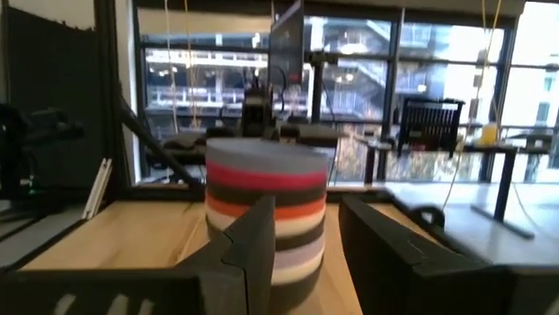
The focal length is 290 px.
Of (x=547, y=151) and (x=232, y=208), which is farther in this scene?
(x=547, y=151)

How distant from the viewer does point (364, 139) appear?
9.352 ft

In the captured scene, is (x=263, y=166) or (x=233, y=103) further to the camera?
(x=233, y=103)

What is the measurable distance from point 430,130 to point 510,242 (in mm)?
1304

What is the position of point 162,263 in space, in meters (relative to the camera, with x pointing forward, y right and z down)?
(0.482, -0.193, 0.174)

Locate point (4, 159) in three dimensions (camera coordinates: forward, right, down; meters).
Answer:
(0.703, -0.661, 0.005)

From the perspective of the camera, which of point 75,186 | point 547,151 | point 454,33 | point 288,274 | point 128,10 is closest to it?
point 288,274

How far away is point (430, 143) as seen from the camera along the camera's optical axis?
7.878 feet

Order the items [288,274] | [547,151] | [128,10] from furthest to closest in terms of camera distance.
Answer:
[128,10] > [547,151] > [288,274]

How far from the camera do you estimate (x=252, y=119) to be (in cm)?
60.3

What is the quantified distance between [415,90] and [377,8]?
1.216 meters

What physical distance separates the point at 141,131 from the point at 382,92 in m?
3.803

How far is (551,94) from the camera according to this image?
4.104 m

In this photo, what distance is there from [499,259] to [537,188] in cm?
276.3

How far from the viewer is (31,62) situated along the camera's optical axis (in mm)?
2469

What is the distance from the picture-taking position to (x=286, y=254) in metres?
0.313

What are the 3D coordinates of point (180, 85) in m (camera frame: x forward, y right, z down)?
(3.584, -1.217, -0.876)

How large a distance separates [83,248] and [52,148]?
45.3 cm

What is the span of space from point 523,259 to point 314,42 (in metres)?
3.161

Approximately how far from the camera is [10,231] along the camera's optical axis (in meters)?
2.324

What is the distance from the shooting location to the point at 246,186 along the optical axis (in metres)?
0.296

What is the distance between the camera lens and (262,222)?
8.0 centimetres

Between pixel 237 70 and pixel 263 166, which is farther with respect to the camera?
pixel 237 70
